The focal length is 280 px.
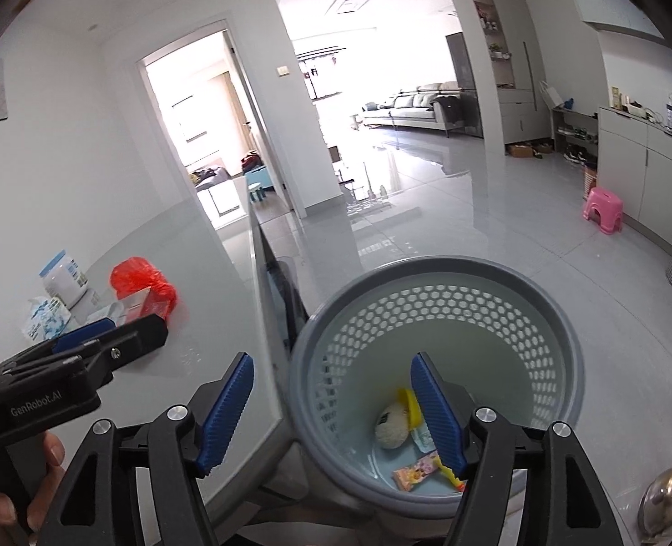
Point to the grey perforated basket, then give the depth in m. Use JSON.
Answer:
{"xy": [444, 265], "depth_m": 0.304}

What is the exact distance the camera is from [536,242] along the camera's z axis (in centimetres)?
136.6

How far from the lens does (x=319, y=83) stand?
17.735 ft

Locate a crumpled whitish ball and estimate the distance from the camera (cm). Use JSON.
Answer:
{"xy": [392, 427], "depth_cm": 35.6}

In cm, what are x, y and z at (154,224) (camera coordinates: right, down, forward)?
(-72.3, -20.8, 93.8)

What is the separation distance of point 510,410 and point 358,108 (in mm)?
7017

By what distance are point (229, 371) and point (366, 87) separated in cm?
715.9

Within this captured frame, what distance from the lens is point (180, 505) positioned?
37mm

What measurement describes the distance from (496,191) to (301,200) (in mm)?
1698

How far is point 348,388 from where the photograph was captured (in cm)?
31.3

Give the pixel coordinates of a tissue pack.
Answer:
(44, 317)

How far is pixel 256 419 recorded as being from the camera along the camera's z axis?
18.2 cm

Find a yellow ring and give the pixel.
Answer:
[409,401]

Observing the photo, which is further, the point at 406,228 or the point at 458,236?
the point at 406,228

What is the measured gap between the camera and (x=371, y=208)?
2.29m

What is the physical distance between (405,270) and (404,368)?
0.15 metres

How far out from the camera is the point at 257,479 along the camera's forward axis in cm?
14.8

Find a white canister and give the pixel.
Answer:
(62,278)

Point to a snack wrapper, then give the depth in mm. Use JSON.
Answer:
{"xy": [417, 472], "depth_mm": 305}

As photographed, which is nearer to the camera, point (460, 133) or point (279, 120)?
point (279, 120)

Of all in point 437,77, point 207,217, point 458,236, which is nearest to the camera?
point 207,217

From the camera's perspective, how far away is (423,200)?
217.4 centimetres

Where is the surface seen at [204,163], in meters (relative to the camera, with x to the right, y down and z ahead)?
(-2.806, -2.418, 5.247)
